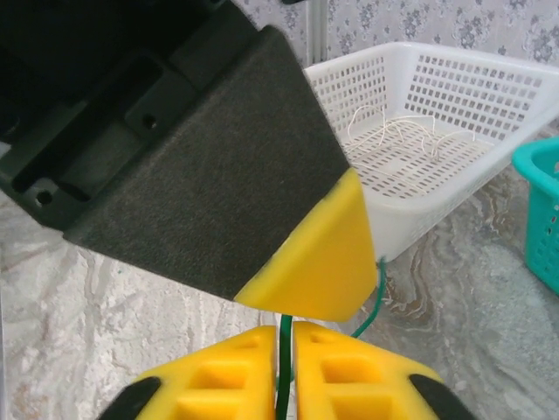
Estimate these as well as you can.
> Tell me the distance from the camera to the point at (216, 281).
Around 66 mm
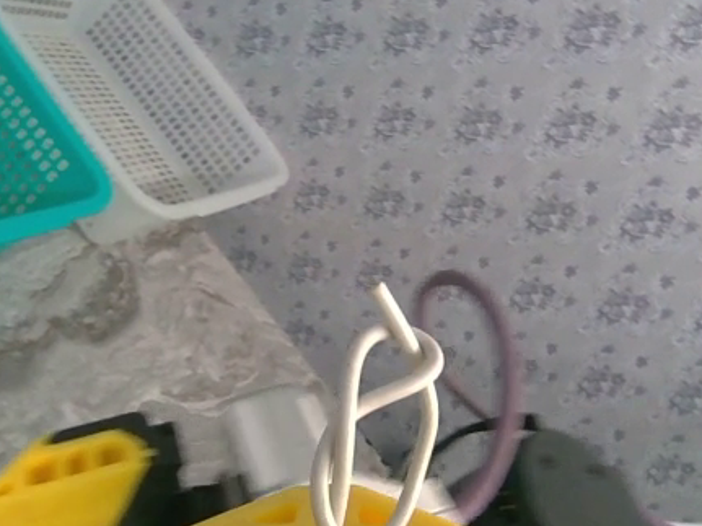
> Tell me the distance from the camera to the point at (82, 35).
Around 745 mm
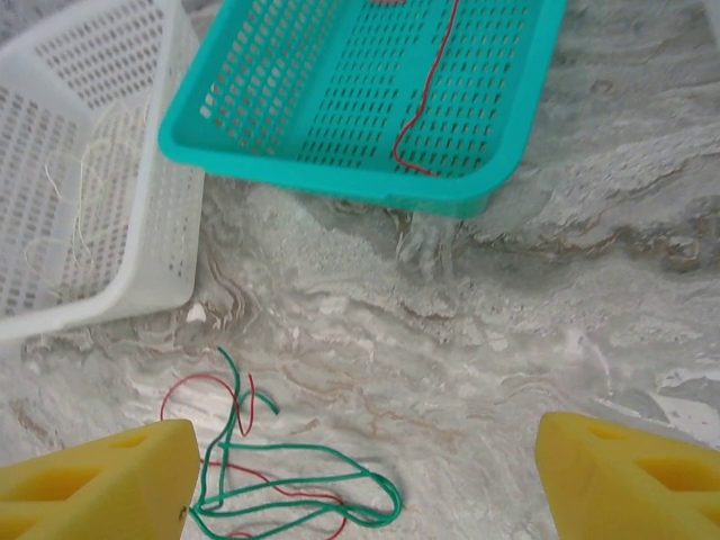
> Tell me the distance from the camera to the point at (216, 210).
Around 423 mm
